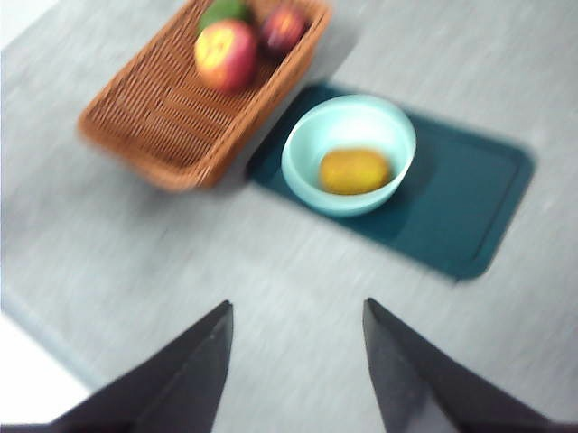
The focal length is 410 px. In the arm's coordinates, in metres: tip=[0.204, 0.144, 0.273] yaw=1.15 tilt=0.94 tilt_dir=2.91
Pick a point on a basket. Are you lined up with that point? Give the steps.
Basket: at (184, 117)
Where the gripper would land if lowered straight down: (369, 407)
Gap right in the image ≈ -0.198 m
Gap up in the image ≈ 0.331 m
Image right, in the arm's axes = (cos(yaw), sin(yaw)) = (cos(1.15), sin(1.15)) = (0.408, 0.913)
Image up, in the arm's axes = (-sin(yaw), cos(yaw)) = (-0.913, 0.408)
Move = gap right × image right + gap up × image up = -0.198 × (0.408, 0.913) + 0.331 × (-0.913, 0.408) = (-0.383, -0.046) m
New position = tip + move = (0.204, 0.144) + (-0.383, -0.046) = (-0.179, 0.098) m
Distance to move = √((-0.383)² + (-0.046)²) = 0.386 m
Lined up (within 0.02 m)? 0.386 ≥ 0.02, so no
